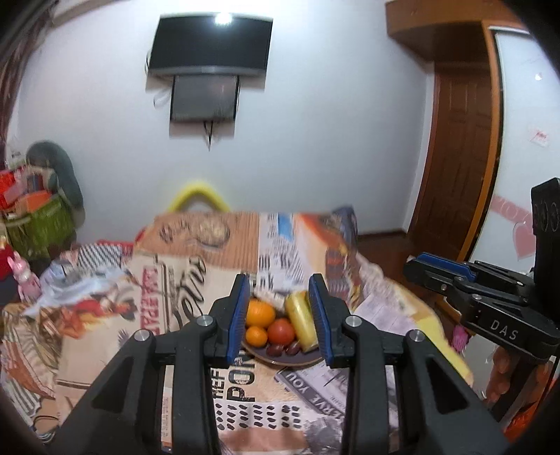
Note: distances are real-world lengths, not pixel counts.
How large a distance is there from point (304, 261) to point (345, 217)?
108.5 centimetres

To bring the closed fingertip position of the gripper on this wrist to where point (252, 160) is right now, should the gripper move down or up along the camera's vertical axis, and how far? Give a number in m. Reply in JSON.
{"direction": "up", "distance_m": 0.459}

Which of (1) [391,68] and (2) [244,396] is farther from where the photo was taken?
(1) [391,68]

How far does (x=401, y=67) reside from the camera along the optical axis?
1.357m

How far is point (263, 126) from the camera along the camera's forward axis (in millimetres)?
1284

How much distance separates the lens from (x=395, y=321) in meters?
0.395

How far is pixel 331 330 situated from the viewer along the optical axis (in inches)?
2.93

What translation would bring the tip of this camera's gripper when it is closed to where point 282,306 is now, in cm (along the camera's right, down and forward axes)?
(0.5, 11.4, 24.4)

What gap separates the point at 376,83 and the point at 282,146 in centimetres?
101.1

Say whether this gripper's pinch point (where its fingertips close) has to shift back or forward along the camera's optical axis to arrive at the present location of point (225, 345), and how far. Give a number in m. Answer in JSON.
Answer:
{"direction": "back", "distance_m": 0.061}

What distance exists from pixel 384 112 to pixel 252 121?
1144mm

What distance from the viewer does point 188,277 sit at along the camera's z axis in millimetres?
427

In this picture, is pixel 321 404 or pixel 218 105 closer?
pixel 321 404

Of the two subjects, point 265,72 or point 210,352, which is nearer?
point 210,352

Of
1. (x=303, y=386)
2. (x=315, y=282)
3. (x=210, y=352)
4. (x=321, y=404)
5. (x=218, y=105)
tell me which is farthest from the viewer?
(x=218, y=105)

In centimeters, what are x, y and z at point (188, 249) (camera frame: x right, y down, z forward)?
(-23.8, 6.2, 52.2)

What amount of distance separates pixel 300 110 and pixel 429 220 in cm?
165.7

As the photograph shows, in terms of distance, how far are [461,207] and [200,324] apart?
2188 mm

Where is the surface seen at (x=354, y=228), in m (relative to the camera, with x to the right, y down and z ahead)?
(0.567, 0.025, 1.590)

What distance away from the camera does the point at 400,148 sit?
1.722 m

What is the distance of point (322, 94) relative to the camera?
1.296 metres

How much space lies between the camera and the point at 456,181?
1.480 m

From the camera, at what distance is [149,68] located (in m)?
0.816

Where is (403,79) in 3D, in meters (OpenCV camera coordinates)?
(1.148, -1.362, 1.416)

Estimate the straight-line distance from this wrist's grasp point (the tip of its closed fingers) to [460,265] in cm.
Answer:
15.2

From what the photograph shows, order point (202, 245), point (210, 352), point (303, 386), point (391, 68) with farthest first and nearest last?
point (391, 68) > point (202, 245) > point (303, 386) > point (210, 352)

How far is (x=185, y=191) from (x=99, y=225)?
731mm
